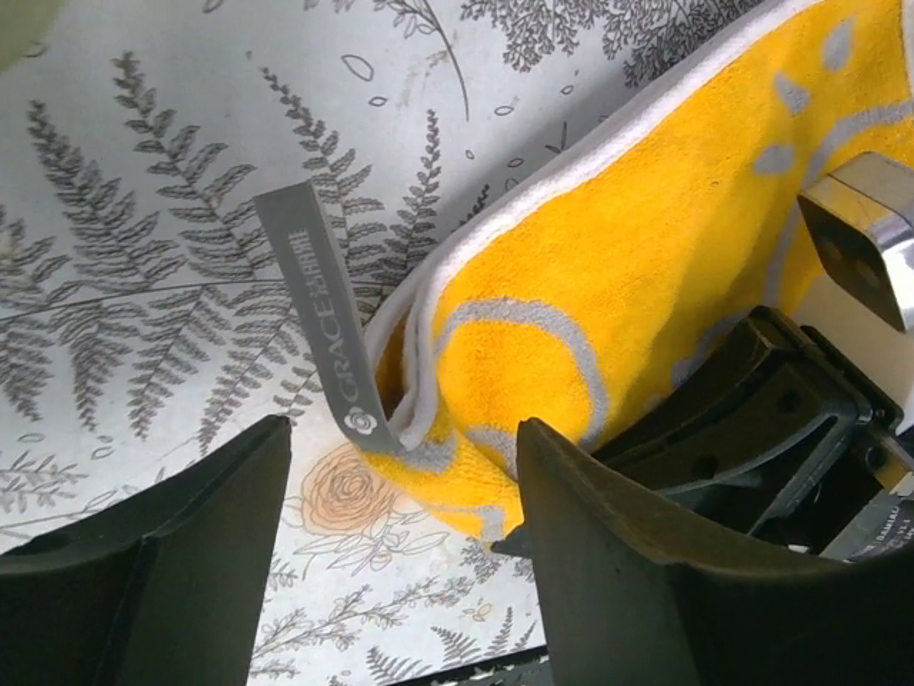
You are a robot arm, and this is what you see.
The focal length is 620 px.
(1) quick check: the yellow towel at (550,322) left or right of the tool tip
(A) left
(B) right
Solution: (B)
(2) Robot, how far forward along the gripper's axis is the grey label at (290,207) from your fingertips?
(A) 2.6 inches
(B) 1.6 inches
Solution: (B)
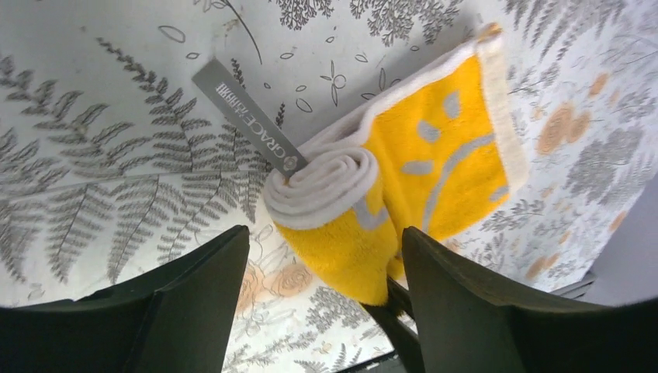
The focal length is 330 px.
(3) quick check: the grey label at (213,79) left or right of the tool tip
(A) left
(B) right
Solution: (A)
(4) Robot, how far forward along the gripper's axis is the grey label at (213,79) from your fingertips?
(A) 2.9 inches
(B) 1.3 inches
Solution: (B)
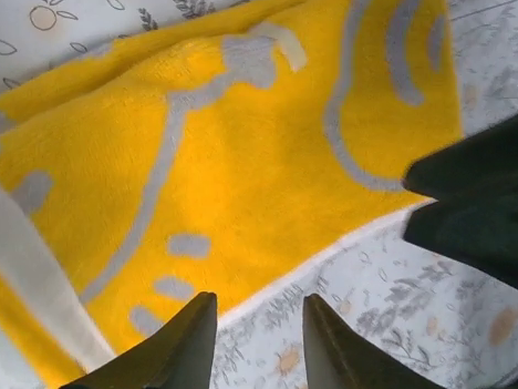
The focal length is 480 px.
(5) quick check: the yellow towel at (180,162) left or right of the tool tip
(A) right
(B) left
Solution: (B)
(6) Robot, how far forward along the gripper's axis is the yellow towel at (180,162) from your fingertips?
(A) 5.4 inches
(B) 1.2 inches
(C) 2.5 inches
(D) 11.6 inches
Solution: (C)
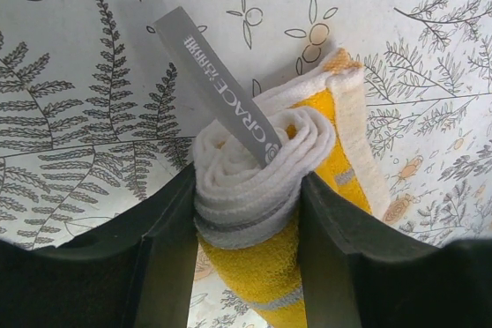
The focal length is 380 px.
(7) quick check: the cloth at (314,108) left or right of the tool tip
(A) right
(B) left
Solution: (A)
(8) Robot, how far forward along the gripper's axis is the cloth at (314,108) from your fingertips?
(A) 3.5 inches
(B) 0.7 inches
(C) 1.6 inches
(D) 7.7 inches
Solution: (B)
